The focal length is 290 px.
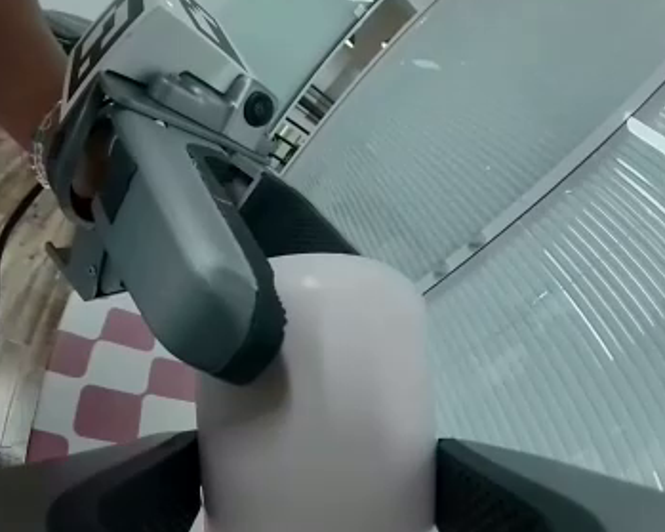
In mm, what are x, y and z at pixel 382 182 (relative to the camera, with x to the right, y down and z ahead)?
(156, -265, 901)

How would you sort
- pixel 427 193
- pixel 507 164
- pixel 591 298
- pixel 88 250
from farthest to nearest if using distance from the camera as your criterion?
1. pixel 427 193
2. pixel 507 164
3. pixel 591 298
4. pixel 88 250

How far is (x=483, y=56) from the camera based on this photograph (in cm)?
75.3

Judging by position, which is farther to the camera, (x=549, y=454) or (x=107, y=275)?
(x=549, y=454)

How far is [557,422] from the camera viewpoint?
0.36m

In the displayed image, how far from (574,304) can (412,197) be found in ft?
1.57

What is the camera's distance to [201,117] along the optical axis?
0.11 meters

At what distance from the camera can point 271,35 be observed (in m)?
1.84

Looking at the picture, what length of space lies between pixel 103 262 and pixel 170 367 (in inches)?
14.17

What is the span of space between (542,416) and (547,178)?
1.461ft

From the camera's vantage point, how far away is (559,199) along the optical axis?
485 mm

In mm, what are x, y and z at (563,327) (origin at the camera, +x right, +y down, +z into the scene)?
(395, 94, 414)

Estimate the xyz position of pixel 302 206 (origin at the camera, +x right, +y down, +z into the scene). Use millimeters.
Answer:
(-16, -31, 148)

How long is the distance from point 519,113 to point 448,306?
0.50 m

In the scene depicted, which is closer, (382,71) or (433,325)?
(433,325)

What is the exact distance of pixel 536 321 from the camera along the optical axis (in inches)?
17.82

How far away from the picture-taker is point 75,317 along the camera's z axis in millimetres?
329

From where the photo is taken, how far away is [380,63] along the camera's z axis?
4.025ft

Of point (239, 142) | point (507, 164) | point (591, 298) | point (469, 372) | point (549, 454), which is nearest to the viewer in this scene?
point (239, 142)

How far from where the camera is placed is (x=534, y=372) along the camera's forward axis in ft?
1.38

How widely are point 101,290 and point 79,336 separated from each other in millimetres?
335

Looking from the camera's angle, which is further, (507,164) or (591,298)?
(507,164)

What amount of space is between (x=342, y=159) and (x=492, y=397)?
98.9 centimetres
